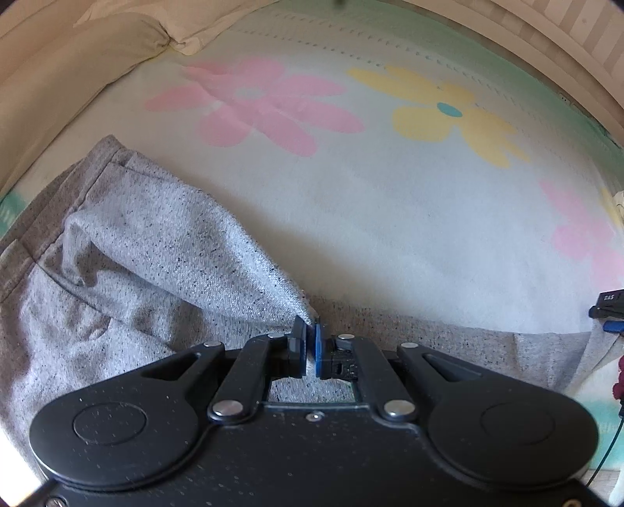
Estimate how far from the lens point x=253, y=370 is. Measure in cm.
7.6
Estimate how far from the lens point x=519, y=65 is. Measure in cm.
67.1
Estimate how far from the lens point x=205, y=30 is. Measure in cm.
40.4
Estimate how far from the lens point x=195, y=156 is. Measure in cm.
27.4
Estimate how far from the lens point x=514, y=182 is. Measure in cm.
34.7
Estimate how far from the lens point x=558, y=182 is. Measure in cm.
38.1
